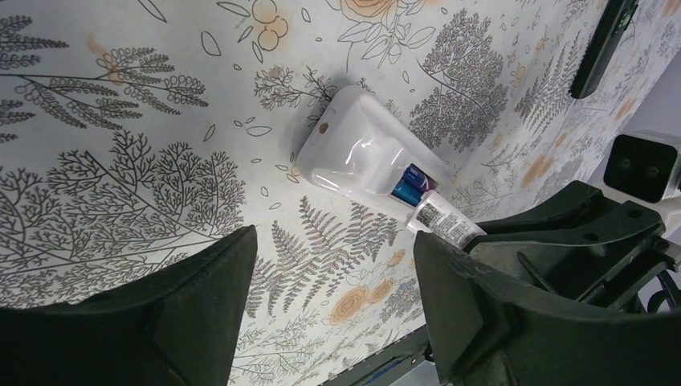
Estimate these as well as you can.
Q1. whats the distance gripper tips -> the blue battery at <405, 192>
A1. 7.3 cm

